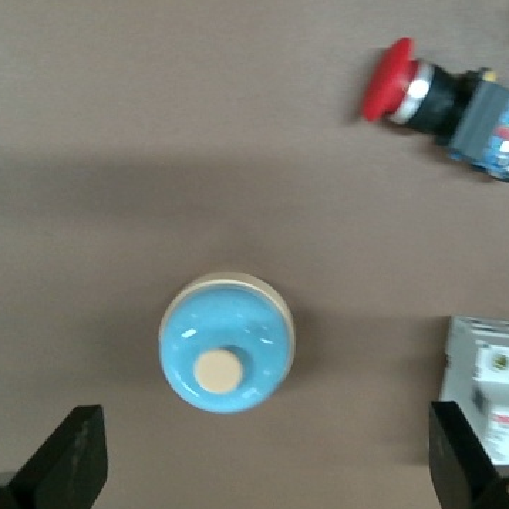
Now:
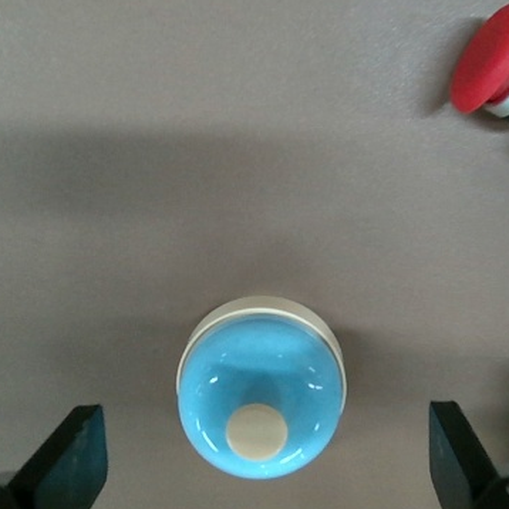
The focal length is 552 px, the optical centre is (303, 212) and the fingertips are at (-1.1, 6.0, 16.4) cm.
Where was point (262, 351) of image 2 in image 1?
[224, 311]
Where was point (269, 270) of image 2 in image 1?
[231, 252]
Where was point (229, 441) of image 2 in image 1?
[199, 379]
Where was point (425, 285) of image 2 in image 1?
[355, 259]
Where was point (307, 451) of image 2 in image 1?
[262, 389]
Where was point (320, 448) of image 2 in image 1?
[273, 387]
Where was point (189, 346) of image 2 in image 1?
[168, 310]
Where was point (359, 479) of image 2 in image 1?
[311, 419]
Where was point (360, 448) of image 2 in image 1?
[311, 392]
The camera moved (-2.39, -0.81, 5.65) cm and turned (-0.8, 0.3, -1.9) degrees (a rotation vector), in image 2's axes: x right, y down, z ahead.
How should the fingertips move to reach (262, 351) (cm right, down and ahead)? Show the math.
In image 1: (224, 311)
Lens distortion: small
Without the rotation = (224, 311) rotated by (0.8, -0.3, 1.9) degrees = (218, 300)
Shift in y = 300 - 351 = -51 px
Pixels from centre = 300 - 212 = 88 px
Depth = (focal length · move down - pixels from centre · move ahead) / shift = (552 · (-0.81) - 88 · 5.65) / (-51) = (-447.12 - 497.2) / (-51) = -944.32 / (-51) = 18.5 cm
Right of the camera = (x - centre x) · depth / focal length = (262 - 303) · 18.5 / 552 = -1.4 cm
Down from the camera = (y - centre y) · depth / focal length = (351 - 212) · 18.5 / 552 = 4.7 cm
From the fingertips = (right, down, depth) - fingertips = (-1.4, 4.7, 18.5) - (-1.1, 6.0, 16.4) = (-0.3, -1.3, 2.1) cm
Would the fingertips close on that exact spot? no
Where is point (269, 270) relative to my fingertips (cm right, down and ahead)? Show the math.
In image 1: (231, 252)
Lens distortion: small
Without the rotation = (231, 252) rotated by (0.8, -0.3, 1.9) degrees = (227, 242)
Shift in x = 227 - 269 = -42 px
Pixels from centre = 227 - 303 = -76 px
Depth = (focal length · move right - pixels from centre · move ahead) / shift = (552 · (-2.39) - (-76) · 5.65) / (-42) = (-1319.28 - (-429.4)) / (-42) = -889.88 / (-42) = 21.2 cm
Right of the camera = (x - centre x) · depth / focal length = (269 - 303) · 21.2 / 552 = -1.3 cm
Down from the camera = (y - centre y) · depth / focal length = (270 - 212) · 21.2 / 552 = 2.2 cm
From the fingertips = (right, down, depth) - fingertips = (-1.3, 2.2, 21.2) - (-1.1, 6.0, 16.4) = (-0.2, -3.8, 4.8) cm
Would the fingertips close on that exact spot? no
